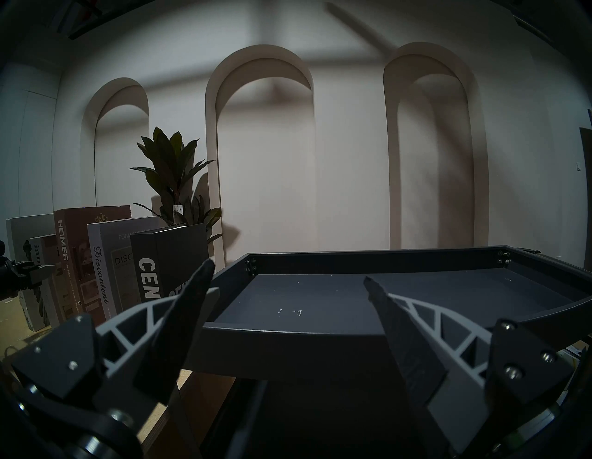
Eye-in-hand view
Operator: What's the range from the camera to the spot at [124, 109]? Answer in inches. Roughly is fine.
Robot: 70 inches
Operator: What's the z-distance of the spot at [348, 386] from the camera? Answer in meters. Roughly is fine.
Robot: 0.21 meters
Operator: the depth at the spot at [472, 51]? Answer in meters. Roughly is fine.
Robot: 1.35 meters
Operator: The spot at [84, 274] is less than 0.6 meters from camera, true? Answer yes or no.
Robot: Yes
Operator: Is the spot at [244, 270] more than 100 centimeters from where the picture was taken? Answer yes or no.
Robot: No
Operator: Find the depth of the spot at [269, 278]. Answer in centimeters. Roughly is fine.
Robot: 53 centimeters
